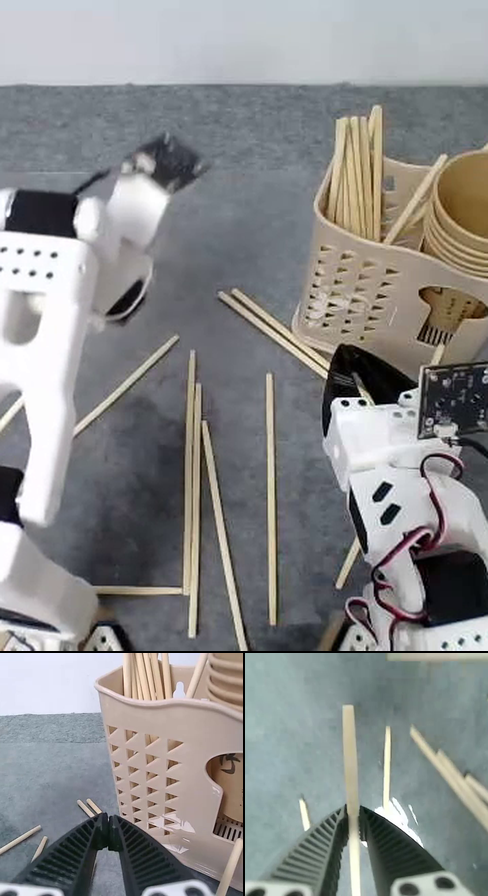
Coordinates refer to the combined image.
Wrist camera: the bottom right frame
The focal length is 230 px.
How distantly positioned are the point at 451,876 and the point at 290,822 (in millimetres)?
196

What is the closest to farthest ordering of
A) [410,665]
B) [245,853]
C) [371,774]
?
[410,665], [371,774], [245,853]

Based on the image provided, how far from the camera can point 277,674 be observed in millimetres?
204

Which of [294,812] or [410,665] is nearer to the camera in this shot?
[410,665]

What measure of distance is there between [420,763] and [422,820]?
0.056 meters

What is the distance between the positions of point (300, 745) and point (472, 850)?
193 millimetres

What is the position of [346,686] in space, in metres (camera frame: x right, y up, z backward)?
(-0.017, 0.076, -0.199)

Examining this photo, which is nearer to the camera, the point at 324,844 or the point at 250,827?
the point at 324,844

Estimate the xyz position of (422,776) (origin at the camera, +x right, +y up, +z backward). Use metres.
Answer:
(0.051, -0.002, -0.209)

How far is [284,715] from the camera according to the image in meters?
0.213

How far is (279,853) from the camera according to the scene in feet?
0.820

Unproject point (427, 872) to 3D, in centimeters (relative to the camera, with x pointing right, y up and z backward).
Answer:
(2.2, -3.5, -8.2)

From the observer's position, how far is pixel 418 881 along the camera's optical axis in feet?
0.239

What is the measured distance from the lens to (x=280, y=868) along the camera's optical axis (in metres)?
0.084

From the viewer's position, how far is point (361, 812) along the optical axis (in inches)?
5.03

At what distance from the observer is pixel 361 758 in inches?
8.37

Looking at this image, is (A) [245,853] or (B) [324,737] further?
(A) [245,853]

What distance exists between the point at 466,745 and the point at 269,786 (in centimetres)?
19.1

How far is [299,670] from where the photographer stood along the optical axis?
20.1cm

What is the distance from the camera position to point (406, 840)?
100 mm

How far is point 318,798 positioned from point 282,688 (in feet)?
0.350

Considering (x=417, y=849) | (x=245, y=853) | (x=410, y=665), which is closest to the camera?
(x=417, y=849)

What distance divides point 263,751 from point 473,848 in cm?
22.3
